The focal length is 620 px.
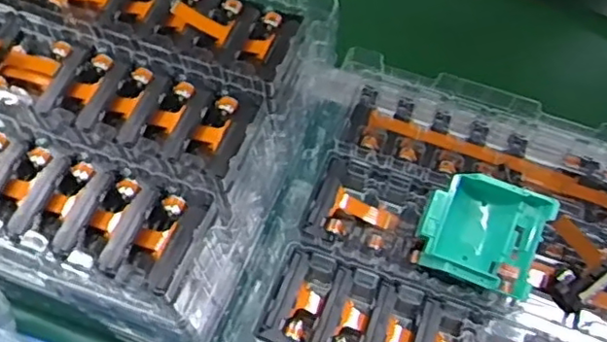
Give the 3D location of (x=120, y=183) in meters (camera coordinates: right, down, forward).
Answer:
(-0.120, 0.008, 0.407)

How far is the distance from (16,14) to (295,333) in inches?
12.50

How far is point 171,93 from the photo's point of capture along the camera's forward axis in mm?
446

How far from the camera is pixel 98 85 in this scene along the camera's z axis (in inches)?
17.54

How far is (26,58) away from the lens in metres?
0.458

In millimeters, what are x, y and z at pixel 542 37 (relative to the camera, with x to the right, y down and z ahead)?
(286, -160, 744)

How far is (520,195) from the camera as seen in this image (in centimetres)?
43.4

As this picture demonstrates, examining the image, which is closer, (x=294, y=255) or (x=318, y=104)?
(x=294, y=255)

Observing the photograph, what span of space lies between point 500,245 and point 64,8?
0.373 m

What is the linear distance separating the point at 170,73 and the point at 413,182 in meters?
0.203

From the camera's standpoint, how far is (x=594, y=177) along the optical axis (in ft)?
1.685

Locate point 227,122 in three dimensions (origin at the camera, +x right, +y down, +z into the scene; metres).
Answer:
(-0.053, -0.033, 0.432)

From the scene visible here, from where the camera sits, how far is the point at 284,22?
1.553 ft

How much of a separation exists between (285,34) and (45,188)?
20.3 cm

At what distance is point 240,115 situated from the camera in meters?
0.432

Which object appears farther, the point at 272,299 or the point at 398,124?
the point at 398,124

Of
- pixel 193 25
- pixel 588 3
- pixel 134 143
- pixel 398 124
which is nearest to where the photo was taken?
pixel 134 143

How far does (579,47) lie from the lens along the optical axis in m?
0.724

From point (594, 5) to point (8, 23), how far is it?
59.0cm

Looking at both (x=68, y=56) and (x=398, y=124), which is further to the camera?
(x=398, y=124)

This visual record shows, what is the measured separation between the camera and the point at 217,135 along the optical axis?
43.1 cm

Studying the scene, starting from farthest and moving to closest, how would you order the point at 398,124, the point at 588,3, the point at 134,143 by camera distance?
the point at 588,3, the point at 398,124, the point at 134,143

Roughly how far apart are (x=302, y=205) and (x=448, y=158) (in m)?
0.134
